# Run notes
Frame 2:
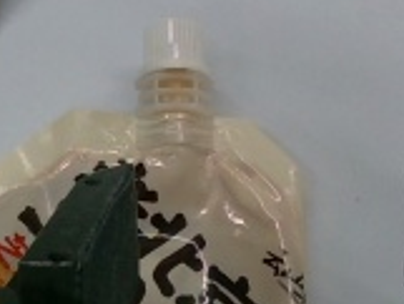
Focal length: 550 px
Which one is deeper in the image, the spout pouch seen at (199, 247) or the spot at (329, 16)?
It would be the spot at (329, 16).
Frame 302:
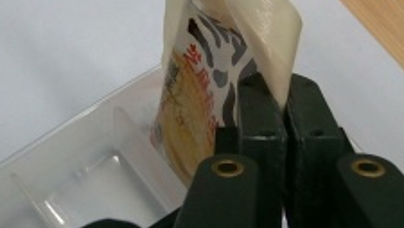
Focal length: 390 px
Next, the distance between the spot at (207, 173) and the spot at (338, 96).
About 23.5 cm apart.
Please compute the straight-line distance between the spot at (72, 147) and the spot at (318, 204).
16.4 cm or so.
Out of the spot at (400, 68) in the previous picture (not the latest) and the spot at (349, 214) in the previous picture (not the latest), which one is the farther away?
It would be the spot at (400, 68) in the previous picture (not the latest).
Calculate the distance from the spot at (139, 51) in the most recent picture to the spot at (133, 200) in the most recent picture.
Just about 9.6 cm.
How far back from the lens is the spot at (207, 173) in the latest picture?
It's 7.0 cm away.
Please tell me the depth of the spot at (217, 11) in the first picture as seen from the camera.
Depth: 19.4 cm.
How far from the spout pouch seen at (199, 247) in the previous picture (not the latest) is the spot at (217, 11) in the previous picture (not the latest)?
It comes to 8.9 cm.
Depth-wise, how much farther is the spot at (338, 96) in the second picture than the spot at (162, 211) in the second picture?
4.6 cm, approximately.
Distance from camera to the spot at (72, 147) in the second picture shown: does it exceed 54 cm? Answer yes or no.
No
